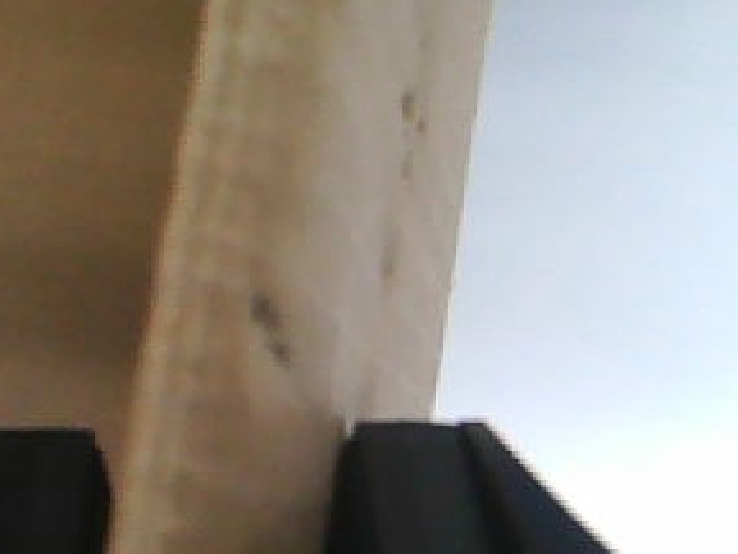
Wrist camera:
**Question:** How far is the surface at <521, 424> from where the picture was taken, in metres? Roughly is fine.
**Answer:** Around 0.53 metres.

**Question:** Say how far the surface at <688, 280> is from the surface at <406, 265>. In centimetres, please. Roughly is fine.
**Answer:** Roughly 41 centimetres.

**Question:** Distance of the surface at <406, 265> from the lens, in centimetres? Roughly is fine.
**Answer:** I'd say 15 centimetres.

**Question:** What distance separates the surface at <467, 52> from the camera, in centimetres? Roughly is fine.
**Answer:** The surface at <467, 52> sits about 18 centimetres away.

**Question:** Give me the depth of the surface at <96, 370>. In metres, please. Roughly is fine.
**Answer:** Depth: 0.35 metres.

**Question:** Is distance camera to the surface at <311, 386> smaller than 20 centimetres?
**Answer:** Yes.

